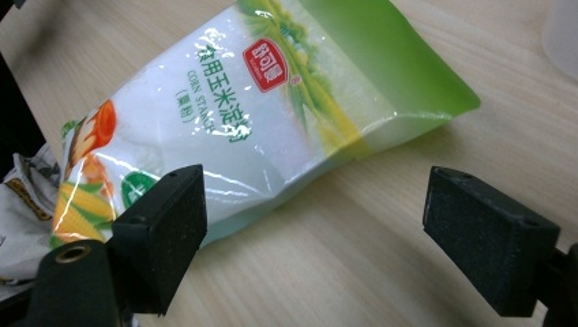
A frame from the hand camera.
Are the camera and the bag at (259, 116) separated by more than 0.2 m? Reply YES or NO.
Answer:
NO.
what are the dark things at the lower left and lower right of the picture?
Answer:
the gripper's black fingers
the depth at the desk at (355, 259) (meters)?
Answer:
Approx. 0.133 m.
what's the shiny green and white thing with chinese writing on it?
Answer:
a bag of corn starch
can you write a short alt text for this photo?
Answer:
a green and white bag of corn starch lies on a light wood surface in front of two black gripper fingers.
